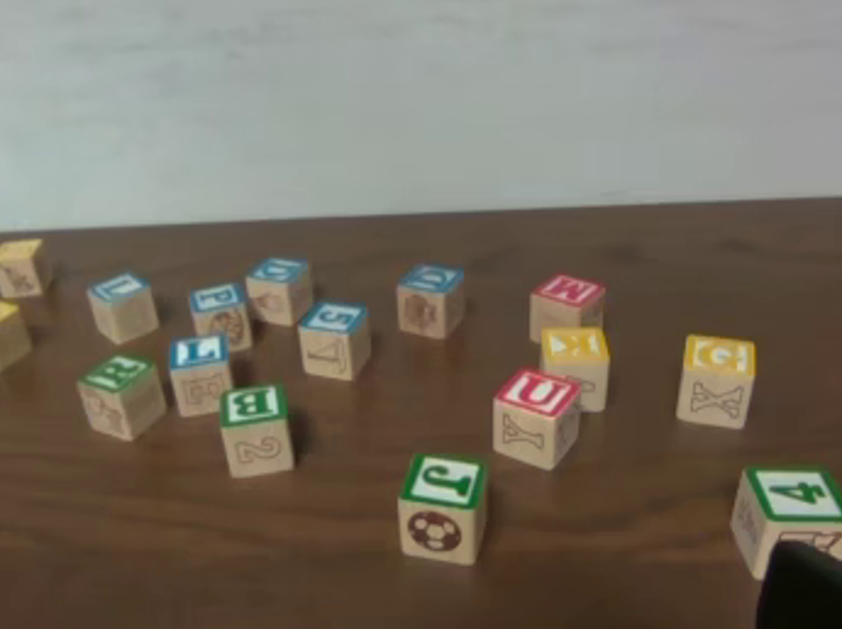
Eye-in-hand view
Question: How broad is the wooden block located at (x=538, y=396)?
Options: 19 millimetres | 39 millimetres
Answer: 39 millimetres

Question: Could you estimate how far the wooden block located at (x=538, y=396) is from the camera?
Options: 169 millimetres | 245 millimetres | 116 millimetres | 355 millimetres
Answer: 355 millimetres

